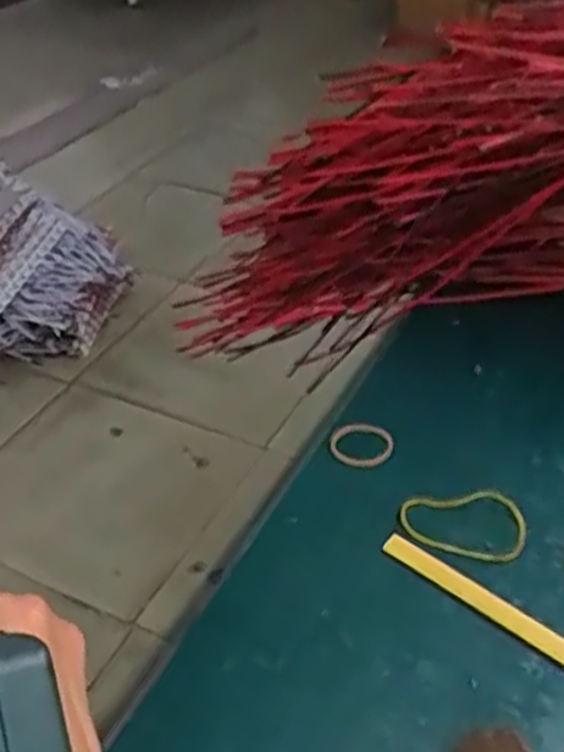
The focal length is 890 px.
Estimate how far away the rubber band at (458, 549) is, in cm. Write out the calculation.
Edge pixels: (398, 523), (526, 524)
True size ≈ 5.7 cm
Size in pixels = √((526 − 398)² + (524 − 523)²) = 128 px
Depth = focal length × true size / size in pixels = 890 × 5.7 / 128 = 39.6 cm
